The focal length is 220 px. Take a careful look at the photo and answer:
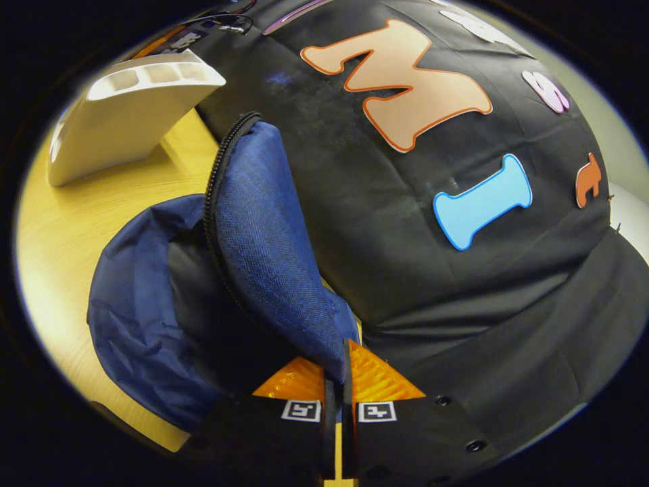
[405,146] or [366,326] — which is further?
[366,326]

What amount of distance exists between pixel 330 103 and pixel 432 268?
0.49 m

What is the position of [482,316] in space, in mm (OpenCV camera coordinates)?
(491, 261, 510)

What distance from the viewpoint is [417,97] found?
0.31 meters

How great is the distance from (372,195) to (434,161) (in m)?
0.16

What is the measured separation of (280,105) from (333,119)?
5.22 inches

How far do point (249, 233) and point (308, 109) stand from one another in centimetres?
44.1

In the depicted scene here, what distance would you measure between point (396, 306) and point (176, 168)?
617 mm

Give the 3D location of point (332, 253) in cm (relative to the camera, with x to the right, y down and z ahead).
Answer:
(2.0, 2.6, 50.4)

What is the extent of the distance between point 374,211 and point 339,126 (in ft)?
0.72

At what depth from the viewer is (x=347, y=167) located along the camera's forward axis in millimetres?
420

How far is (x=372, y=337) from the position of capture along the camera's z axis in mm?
599

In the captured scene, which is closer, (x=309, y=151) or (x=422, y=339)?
(x=309, y=151)

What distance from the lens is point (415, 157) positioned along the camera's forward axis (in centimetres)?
38.1

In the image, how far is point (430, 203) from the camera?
1.360ft

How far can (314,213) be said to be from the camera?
0.47m

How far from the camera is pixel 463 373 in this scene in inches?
18.62

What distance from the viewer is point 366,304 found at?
21.53 inches

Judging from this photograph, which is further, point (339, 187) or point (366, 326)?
point (366, 326)

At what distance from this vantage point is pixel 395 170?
402 mm

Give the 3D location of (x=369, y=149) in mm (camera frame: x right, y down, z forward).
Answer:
(87, -218, 395)
